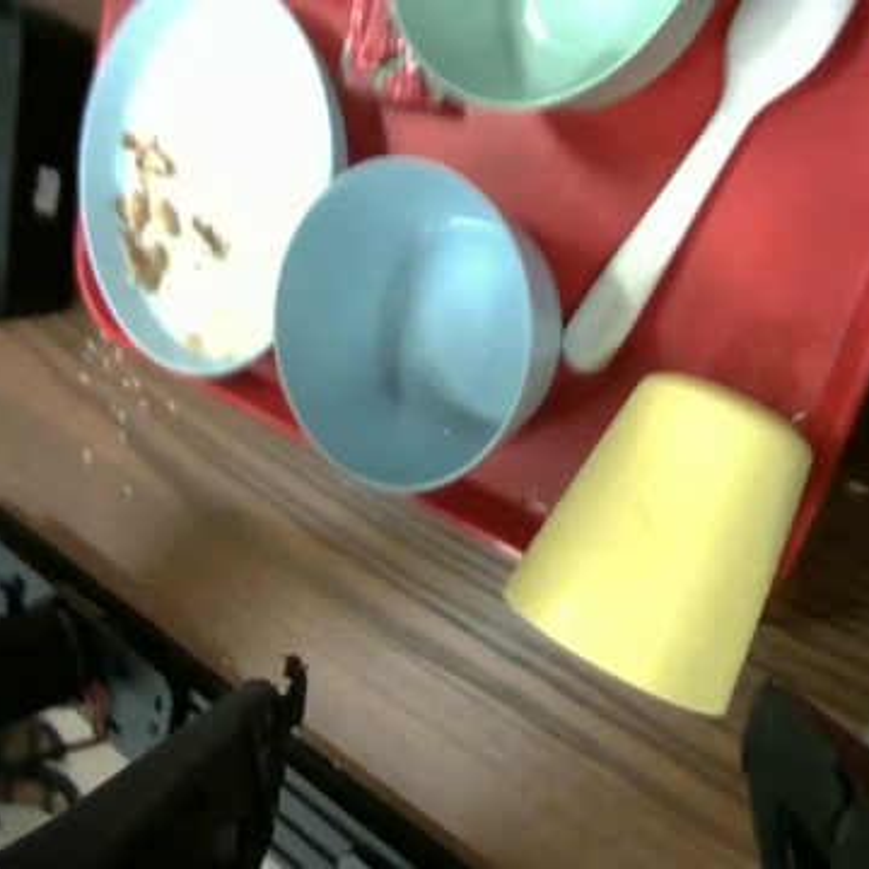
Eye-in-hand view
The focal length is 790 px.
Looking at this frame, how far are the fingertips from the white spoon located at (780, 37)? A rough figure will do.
22 centimetres.
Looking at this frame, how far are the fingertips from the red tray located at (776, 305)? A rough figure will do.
20 centimetres.
